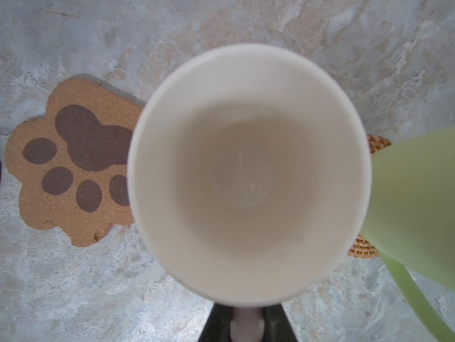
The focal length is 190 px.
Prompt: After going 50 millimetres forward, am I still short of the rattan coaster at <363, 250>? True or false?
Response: true

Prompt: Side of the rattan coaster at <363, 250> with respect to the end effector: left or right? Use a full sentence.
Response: Compared with the jaws, the rattan coaster at <363, 250> is off to the right.

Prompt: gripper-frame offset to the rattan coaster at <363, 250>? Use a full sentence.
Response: In the end effector's own frame, reaching the rattan coaster at <363, 250> takes a move of 112 millimetres to the right, 48 millimetres down and 74 millimetres forward.

